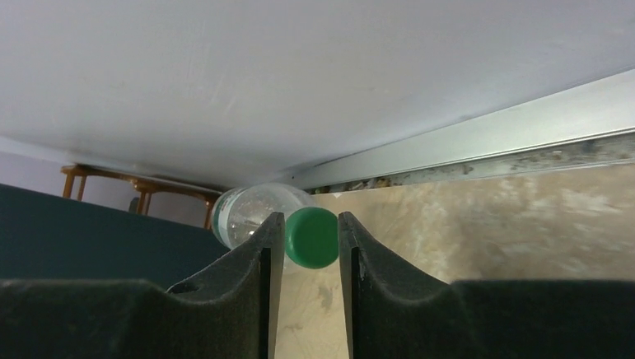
Report the depth value at the spot at pixel (421, 170). Measure in centimeters. Digits only. 19.6
distance from the spot at pixel (376, 214) to the spot at pixel (17, 50) (centimeters)? Digits only. 18.6
whether the spot at pixel (245, 53) is farther from the viewer than the spot at pixel (376, 214)
Answer yes or no. No
How far away from the viewer does the spot at pixel (17, 50) sit (centimeters)? Digits only. 15.6
Give me the range from the camera to the spot at pixel (313, 344). Measure in centimeters. Digits only. 22.7
Based on this photo, what's the distance between the spot at pixel (245, 53) and the spot at pixel (448, 266) (centimeters)? Digits only. 11.1
Does the gap between the lens and the spot at pixel (448, 266) exceed 5.7 centimetres? Answer yes or no. Yes
Please determine how far apart the spot at pixel (497, 163) and the spot at pixel (421, 170) are. Measure in centimeters. Digits only. 5.5
